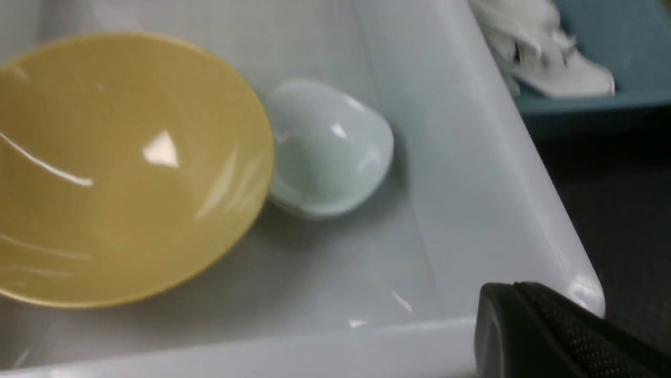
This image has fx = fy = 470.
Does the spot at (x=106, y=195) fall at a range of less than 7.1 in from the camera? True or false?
false
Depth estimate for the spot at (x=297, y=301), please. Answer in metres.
around 0.384 m
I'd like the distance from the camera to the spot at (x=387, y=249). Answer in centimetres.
around 41.3 cm
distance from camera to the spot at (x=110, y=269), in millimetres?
around 346 mm
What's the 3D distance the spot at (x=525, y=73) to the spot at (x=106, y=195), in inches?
around 17.6 in
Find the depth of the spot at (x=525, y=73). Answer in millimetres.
around 532 mm
